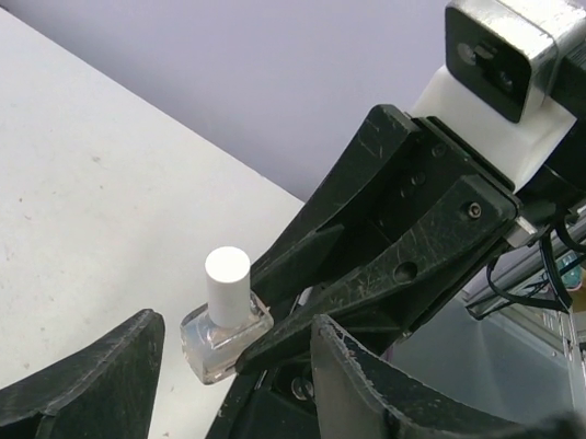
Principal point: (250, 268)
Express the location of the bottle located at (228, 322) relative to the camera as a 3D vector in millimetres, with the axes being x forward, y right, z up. (179, -8, -20)
